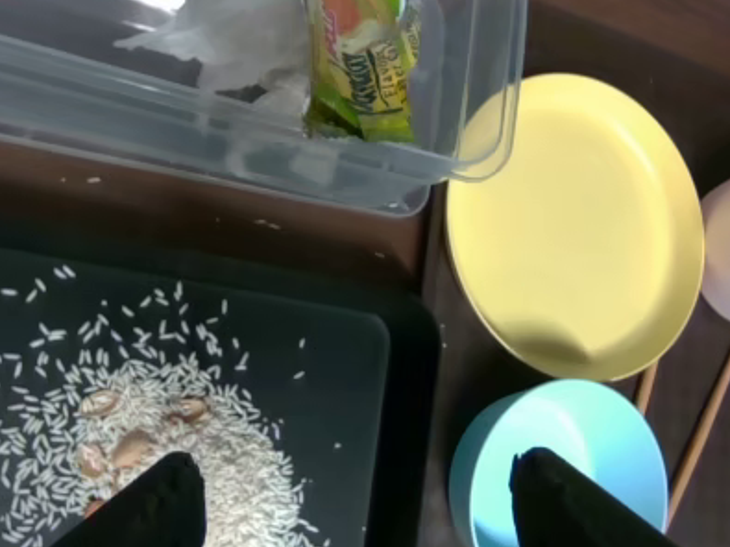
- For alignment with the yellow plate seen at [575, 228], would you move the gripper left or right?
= right
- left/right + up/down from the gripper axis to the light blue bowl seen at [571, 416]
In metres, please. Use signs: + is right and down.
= [0.123, 0.148]
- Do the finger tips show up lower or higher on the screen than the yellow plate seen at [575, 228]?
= lower
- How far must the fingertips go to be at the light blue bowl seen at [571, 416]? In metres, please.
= 0.272
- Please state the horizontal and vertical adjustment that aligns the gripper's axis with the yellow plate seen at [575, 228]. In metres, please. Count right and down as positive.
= [0.139, 0.069]
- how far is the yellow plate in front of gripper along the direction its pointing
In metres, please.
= 0.276
